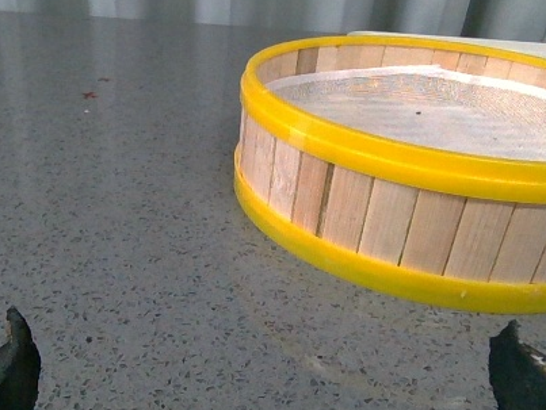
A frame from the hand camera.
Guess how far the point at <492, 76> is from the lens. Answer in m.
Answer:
~0.398 m
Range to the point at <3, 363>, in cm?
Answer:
~8.0 cm
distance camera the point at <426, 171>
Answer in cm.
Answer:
~21.4 cm
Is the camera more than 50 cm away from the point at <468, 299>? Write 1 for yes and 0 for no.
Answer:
0
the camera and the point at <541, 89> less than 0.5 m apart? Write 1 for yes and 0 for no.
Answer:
1
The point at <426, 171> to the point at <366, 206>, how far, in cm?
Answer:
~2.9 cm
